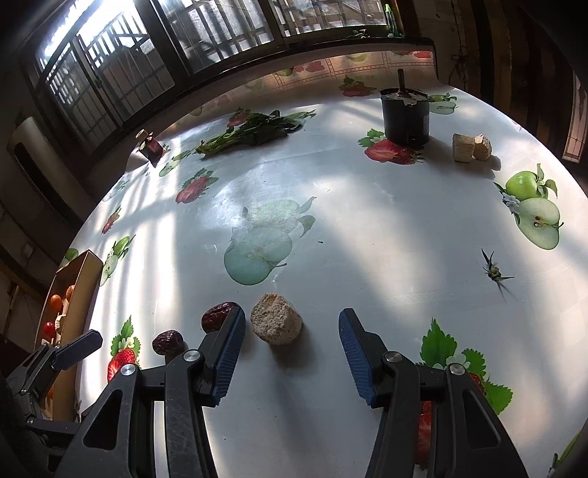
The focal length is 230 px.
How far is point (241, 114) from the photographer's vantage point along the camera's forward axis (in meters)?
0.448

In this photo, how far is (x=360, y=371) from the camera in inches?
3.00

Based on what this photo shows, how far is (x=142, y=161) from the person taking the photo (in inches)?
21.12

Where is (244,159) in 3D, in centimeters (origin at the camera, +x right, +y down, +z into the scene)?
(-6.5, -13.5, 29.6)

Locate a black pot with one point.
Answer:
[404, 118]

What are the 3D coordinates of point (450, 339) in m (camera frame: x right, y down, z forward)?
(0.093, 0.049, 0.100)

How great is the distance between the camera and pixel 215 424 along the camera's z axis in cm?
10.9

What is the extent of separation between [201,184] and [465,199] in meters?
0.319

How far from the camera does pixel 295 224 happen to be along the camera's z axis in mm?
189

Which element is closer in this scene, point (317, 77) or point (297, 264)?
point (297, 264)

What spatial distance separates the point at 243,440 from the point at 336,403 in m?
0.062

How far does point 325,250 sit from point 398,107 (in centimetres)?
17.8

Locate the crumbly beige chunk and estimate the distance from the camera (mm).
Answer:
(276, 324), 120 mm

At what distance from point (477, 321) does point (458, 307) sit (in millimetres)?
17

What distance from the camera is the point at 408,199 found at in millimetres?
168

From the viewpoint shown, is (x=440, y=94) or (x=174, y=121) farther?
(x=174, y=121)

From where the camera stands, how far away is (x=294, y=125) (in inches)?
12.33

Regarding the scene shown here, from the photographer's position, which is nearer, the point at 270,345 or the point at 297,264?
the point at 270,345

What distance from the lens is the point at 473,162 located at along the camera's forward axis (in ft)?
0.555
